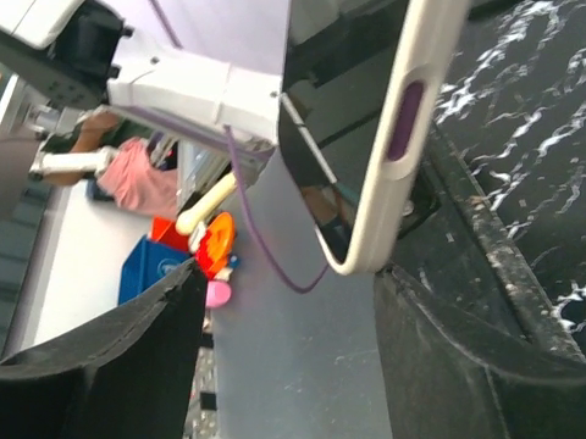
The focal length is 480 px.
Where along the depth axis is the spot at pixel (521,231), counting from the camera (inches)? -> 16.3 inches
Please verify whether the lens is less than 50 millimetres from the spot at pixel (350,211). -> no
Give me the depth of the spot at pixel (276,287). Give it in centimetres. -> 72.3 centimetres
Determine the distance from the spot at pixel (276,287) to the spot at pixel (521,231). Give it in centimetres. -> 39.1 centimetres
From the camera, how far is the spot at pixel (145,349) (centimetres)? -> 8.9 centimetres
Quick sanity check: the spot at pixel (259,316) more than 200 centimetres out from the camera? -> no
